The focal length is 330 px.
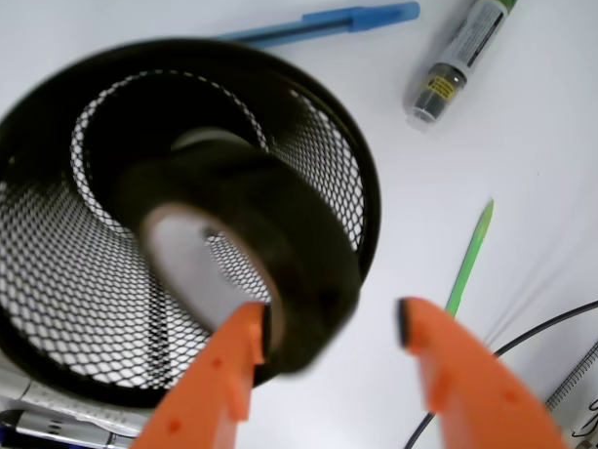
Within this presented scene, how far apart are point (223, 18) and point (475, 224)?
0.232 meters

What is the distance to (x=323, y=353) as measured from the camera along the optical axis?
260mm

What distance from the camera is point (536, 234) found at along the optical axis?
30.5 cm

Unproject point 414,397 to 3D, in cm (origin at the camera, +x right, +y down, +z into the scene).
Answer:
(11.8, 17.8, 33.8)

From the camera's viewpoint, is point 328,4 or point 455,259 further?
point 455,259

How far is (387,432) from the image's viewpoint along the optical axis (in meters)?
0.345

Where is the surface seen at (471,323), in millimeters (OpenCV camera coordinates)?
(170, 98, 324)

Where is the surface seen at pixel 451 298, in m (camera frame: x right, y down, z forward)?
(0.135, 0.065, 0.291)

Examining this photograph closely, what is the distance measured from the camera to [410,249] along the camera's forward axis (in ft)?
0.825

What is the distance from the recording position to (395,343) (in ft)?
0.951

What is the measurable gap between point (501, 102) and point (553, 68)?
5.0cm

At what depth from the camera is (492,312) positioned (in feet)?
1.084

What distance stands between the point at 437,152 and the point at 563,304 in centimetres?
30.3

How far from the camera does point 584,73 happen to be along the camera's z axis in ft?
0.810

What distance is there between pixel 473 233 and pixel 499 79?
0.117m

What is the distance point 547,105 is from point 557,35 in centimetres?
4.7

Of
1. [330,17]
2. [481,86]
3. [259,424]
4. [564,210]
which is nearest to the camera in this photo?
[330,17]

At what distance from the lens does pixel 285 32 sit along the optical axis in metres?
0.157

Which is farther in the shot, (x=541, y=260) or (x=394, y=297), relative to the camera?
(x=541, y=260)

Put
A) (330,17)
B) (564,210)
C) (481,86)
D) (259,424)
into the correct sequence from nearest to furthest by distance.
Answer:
(330,17), (481,86), (259,424), (564,210)

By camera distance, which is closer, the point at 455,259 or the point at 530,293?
the point at 455,259

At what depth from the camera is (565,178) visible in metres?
0.288

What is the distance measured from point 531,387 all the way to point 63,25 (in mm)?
601
